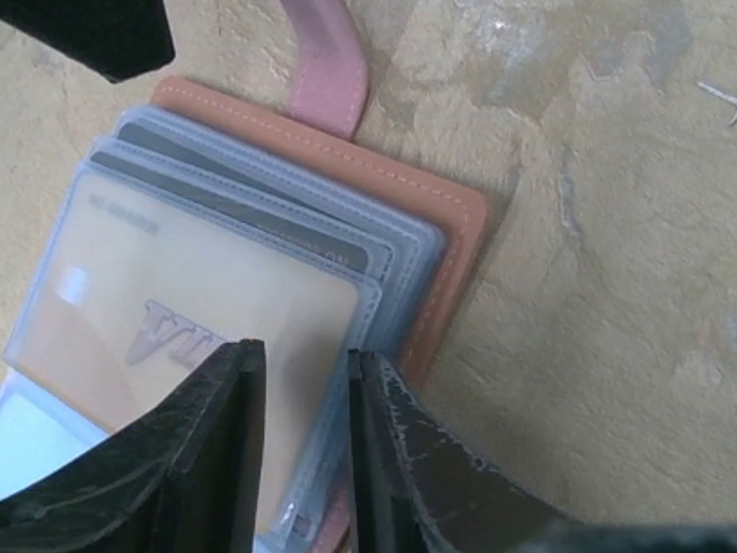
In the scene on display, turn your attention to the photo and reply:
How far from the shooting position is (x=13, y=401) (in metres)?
0.196

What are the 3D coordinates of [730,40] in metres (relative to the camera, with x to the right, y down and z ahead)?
(0.071, -0.047, 0.153)

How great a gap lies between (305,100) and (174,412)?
105 millimetres

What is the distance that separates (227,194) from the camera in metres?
0.174

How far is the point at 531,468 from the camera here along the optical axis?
0.152 meters

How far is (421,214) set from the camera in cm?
16.8

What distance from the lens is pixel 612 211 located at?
0.155 m

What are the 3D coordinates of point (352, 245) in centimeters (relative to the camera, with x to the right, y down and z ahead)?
(-0.4, -0.6, 15.9)

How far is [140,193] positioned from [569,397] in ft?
0.352

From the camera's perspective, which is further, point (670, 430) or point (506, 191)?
point (506, 191)

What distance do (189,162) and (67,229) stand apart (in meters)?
0.038

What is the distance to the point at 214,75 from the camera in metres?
0.206

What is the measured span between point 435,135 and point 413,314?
0.143ft

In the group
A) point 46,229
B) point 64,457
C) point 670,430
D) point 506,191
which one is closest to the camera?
point 670,430

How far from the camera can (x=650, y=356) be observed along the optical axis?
147 millimetres

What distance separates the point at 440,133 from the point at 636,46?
45 millimetres

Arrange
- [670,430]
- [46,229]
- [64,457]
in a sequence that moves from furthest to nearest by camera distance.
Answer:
[46,229]
[64,457]
[670,430]

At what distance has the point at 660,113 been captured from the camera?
15.5 cm

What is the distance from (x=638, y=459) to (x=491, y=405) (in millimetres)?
29

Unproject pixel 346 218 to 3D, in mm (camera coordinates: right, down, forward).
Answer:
(-5, -12, 163)

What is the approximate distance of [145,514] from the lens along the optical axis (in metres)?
0.073

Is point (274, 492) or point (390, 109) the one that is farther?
point (390, 109)

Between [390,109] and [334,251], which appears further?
[390,109]
